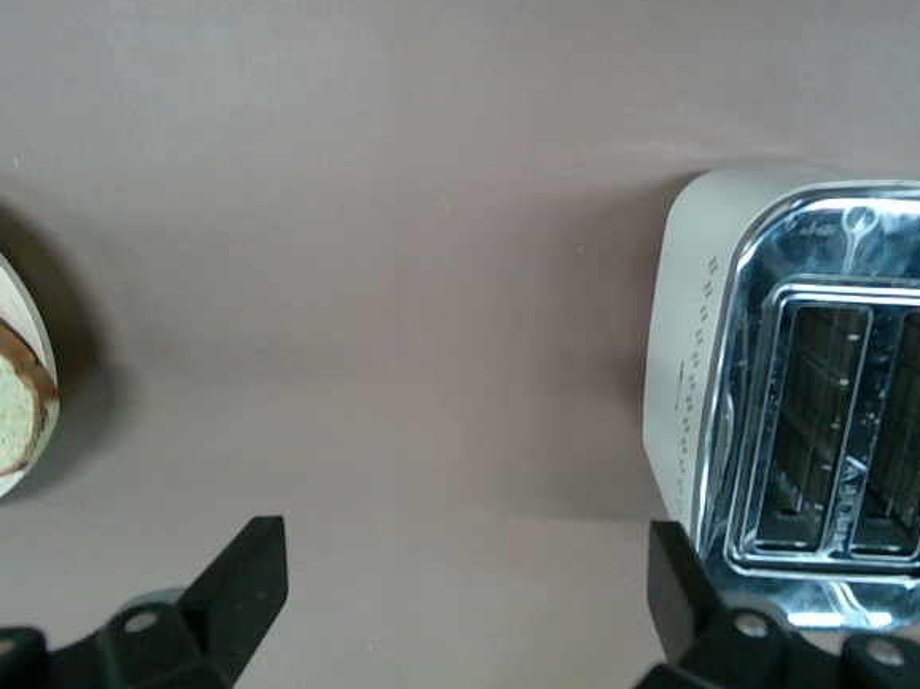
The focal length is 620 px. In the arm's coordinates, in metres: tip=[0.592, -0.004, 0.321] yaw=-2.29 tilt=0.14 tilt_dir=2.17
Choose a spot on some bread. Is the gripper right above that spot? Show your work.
Bread: at (29, 403)
Going straight down, the gripper lands at: (509, 280)
Error right in the image ≈ -0.350 m
Error up in the image ≈ -0.077 m
Image right, in the arm's axes = (cos(yaw), sin(yaw)) = (cos(-2.29), sin(-2.29)) = (-0.659, -0.752)
Image up, in the arm's axes = (-sin(yaw), cos(yaw)) = (0.752, -0.659)
Move = error right × image right + error up × image up = -0.350 × (-0.659, -0.752) + (-0.077) × (0.752, -0.659) = (0.173, 0.314) m
New position = tip + move = (0.592, -0.004) + (0.173, 0.314) = (0.765, 0.310) m
Distance to move = √(0.173² + 0.314²) = 0.359 m
Lined up (within 0.02 m)? 0.359 ≥ 0.02, so no
